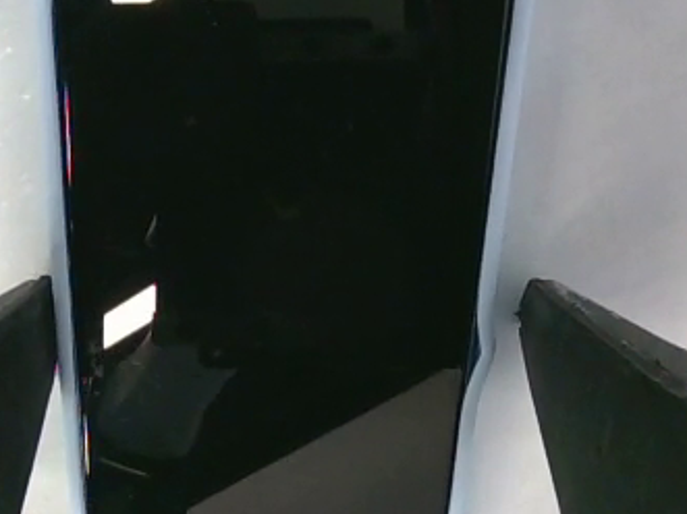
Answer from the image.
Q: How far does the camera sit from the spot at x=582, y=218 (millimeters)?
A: 151 mm
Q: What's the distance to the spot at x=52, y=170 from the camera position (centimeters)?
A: 14.3 cm
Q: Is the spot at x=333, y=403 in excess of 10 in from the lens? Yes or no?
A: no
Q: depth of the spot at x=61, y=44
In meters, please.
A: 0.129 m
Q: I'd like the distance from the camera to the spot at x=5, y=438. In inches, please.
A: 4.7 in
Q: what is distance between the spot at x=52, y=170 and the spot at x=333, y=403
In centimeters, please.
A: 6.8 cm
